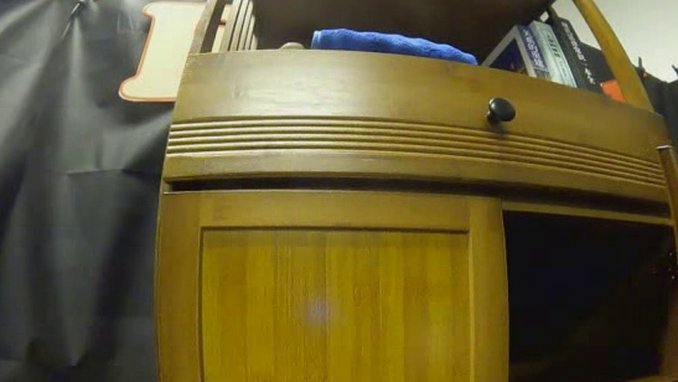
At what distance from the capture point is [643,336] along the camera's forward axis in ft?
1.199

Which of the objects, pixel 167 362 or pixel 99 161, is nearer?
pixel 167 362

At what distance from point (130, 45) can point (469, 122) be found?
738 millimetres

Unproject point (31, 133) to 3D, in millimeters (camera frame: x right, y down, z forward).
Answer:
(-533, -158, 542)

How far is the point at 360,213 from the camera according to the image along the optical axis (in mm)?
293

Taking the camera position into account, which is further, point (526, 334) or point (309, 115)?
point (526, 334)

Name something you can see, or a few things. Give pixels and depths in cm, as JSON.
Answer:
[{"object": "shoe cabinet", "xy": [413, 326], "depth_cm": 27.1}]

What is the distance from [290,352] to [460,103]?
27.5 centimetres

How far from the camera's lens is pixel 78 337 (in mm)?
514

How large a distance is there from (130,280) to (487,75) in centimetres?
62.4

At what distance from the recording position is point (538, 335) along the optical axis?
1.987ft

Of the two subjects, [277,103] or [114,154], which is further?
[114,154]

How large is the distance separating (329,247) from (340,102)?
0.137 metres

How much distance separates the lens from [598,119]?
0.360 m

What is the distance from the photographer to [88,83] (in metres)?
0.677

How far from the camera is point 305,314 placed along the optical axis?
0.265m

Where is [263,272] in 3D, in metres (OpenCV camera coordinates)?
(-0.054, 0.064, 0.271)

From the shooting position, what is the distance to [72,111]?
2.110 ft
